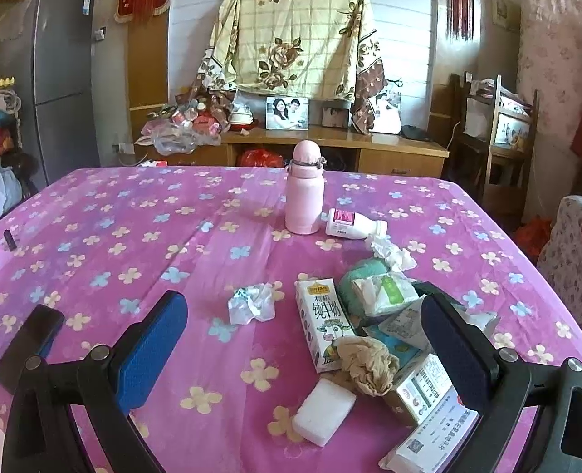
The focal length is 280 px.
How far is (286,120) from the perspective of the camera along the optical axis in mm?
1530

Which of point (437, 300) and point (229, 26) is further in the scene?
point (229, 26)

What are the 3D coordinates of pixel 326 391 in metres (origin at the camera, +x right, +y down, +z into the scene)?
(0.032, 0.144, 0.231)

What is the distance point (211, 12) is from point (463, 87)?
1690 mm

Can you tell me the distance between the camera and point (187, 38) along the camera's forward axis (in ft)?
4.50

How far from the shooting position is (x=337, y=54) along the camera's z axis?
1.32 metres

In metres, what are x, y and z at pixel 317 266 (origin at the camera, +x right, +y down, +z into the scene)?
(0.041, 0.047, 0.441)

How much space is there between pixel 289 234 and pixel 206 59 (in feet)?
4.35

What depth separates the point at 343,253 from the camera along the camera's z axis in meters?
0.47

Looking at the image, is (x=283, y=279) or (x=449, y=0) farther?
(x=449, y=0)

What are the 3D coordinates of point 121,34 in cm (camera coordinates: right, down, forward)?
(-124.6, -140.4, 132.2)

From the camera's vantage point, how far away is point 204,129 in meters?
1.35

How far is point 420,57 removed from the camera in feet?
4.51

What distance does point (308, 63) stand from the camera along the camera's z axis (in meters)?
1.37

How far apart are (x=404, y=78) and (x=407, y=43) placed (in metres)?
0.24

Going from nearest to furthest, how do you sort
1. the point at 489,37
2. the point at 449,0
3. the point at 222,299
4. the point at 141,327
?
1. the point at 141,327
2. the point at 222,299
3. the point at 449,0
4. the point at 489,37

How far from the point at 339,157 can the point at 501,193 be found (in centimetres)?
98.6

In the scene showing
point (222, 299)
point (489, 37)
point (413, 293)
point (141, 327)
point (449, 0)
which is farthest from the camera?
point (489, 37)

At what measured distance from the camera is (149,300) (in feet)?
1.17

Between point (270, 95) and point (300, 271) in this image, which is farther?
point (270, 95)

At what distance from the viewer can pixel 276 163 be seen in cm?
154.1

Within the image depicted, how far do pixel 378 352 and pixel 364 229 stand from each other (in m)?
0.28

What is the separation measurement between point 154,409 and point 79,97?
188.0cm
